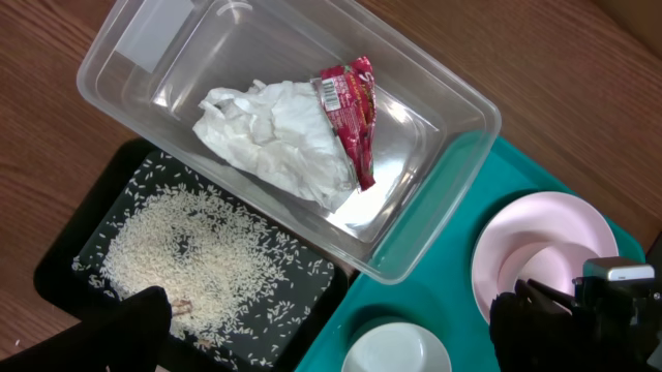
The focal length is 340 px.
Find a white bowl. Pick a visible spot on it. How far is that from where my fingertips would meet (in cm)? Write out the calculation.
Where the fingertips would meet: pixel (329, 306), depth ≈ 9.5 cm
White bowl: pixel (398, 347), depth ≈ 39.6 cm
Ahead = object depth - fingertip depth = 39.6 - 9.5 = 30.1 cm
Right of the fingertips ≈ 7.9 cm
Down from the fingertips ≈ 15.6 cm
Total distance = sqrt(ahead^2 + right^2 + down^2) = sqrt(30.1^2 + 7.9^2 + 15.6^2) = 34.8 cm
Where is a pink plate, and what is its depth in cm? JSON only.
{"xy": [548, 217], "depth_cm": 40.1}
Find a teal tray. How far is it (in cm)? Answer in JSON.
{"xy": [430, 300], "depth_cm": 40.2}
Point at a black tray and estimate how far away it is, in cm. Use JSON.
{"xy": [65, 289], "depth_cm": 35.6}
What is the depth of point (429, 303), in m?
0.402
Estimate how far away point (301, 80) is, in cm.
37.4
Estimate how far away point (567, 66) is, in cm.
40.8
